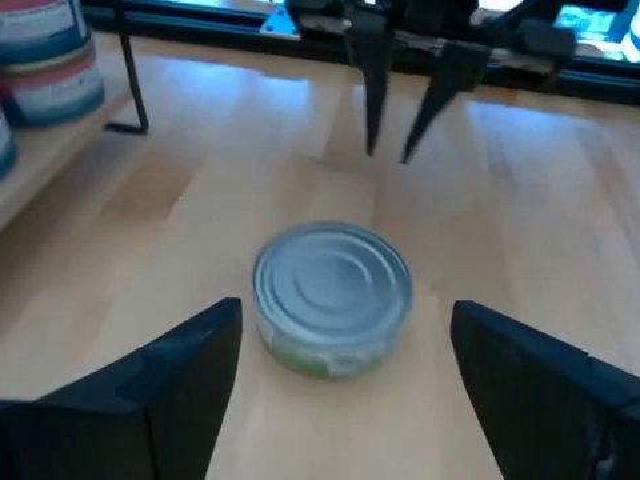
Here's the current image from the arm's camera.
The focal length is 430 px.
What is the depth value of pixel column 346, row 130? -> 15.0 in
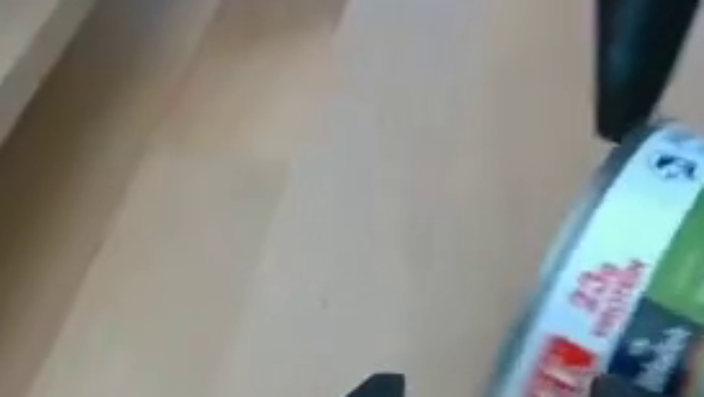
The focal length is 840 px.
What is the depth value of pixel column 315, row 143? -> 10.0 in
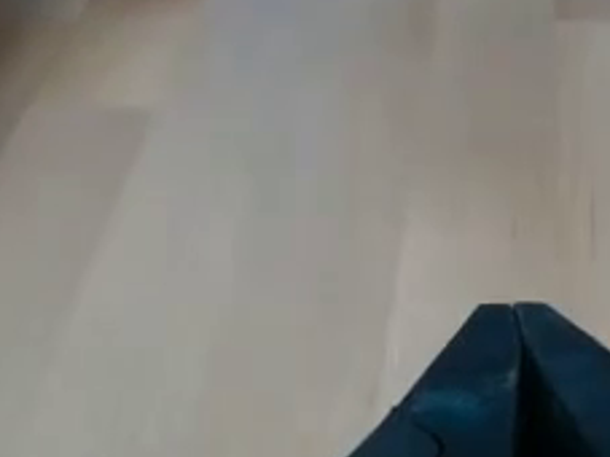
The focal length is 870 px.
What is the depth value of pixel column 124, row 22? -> 13.1 in
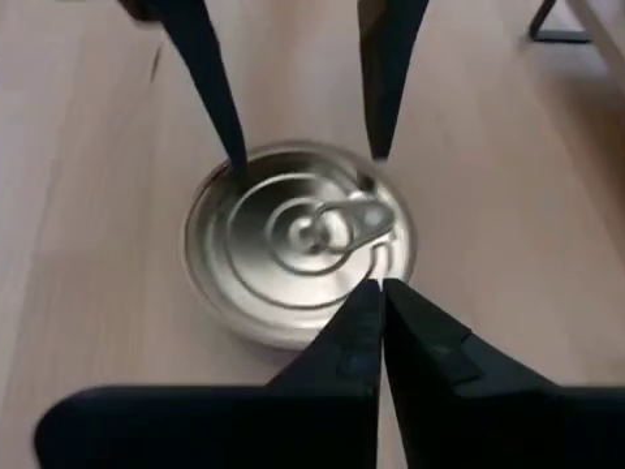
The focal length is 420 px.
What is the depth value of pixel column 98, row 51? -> 10.3 in
